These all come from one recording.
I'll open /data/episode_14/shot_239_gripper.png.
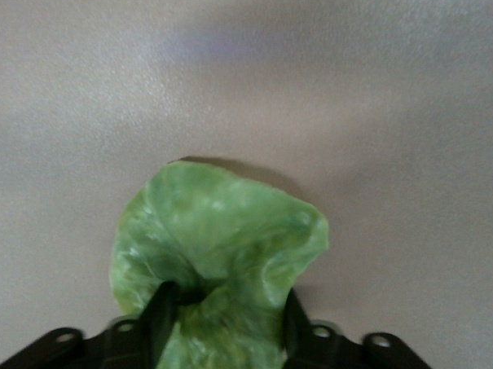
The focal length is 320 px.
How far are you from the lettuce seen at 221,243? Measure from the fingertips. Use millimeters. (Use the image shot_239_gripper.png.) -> 57mm
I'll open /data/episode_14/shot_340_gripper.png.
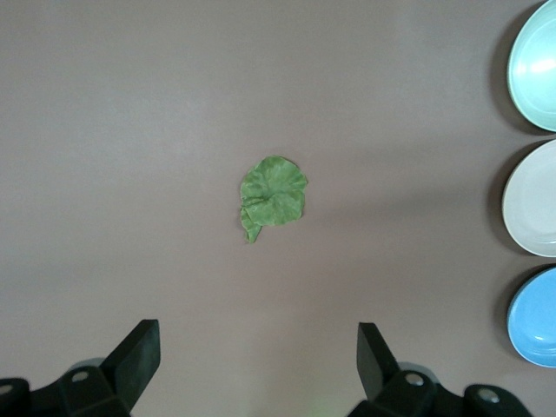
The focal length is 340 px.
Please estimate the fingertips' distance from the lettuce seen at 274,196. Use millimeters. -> 381mm
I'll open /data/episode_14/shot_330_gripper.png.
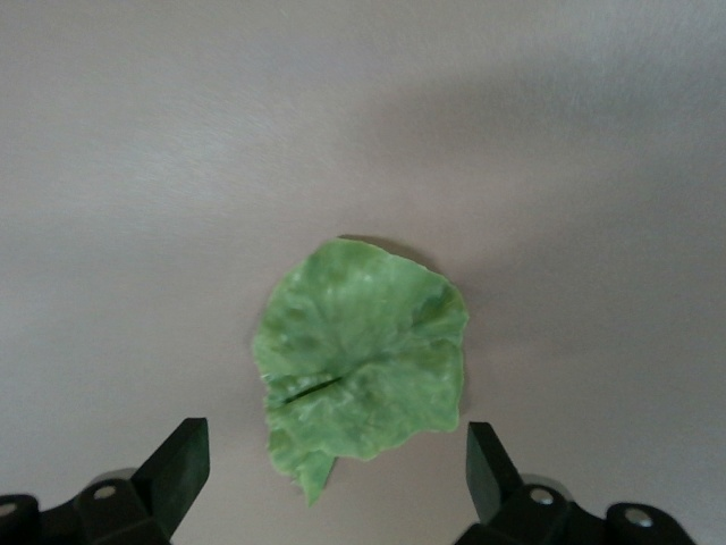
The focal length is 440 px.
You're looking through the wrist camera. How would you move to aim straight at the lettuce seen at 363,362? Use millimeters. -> right by 9mm; up by 18mm
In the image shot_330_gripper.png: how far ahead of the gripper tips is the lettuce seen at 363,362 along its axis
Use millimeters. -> 46mm
